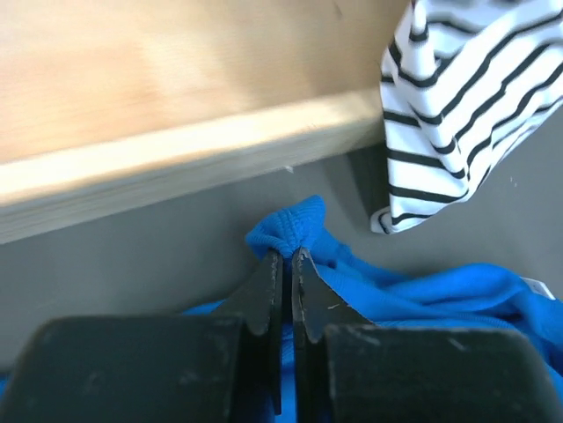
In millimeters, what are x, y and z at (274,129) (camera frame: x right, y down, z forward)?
(-6, -38, 158)

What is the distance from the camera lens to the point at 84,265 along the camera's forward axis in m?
0.170

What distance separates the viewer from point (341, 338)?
33 millimetres

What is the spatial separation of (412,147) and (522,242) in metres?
0.149

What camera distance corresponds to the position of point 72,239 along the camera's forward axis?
171mm

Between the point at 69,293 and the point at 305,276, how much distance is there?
4.96 inches

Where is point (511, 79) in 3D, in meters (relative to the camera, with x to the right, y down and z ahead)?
(0.136, -0.080, 0.205)

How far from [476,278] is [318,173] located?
112 mm

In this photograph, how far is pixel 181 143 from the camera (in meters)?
0.144

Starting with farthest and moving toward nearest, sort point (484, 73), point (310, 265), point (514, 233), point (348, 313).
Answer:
point (514, 233), point (484, 73), point (310, 265), point (348, 313)

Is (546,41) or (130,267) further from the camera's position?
(546,41)

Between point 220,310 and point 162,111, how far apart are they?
14.8 centimetres

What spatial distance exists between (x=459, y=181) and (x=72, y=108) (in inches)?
8.15

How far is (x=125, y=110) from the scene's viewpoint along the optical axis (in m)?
0.188

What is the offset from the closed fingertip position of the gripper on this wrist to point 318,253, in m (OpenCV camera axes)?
(0.017, 0.003, 0.036)

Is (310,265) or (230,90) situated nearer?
(310,265)

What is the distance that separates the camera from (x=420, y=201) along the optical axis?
18.6 centimetres

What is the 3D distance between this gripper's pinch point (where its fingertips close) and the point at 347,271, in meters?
0.054

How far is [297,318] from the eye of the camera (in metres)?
0.076

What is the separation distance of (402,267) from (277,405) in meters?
0.164

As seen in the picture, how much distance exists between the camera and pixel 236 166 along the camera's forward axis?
0.176 m

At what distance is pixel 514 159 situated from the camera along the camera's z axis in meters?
0.271

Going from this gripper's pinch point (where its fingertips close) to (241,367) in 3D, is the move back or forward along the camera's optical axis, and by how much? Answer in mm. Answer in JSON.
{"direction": "back", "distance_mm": 108}

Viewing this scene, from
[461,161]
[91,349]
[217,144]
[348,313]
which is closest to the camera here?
[91,349]

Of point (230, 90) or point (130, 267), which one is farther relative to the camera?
point (230, 90)

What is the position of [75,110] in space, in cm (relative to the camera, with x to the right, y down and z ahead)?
(-11.2, -5.4, 18.1)

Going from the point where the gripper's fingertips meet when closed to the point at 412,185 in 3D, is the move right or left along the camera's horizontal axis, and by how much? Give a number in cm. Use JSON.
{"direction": "right", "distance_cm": 6.6}
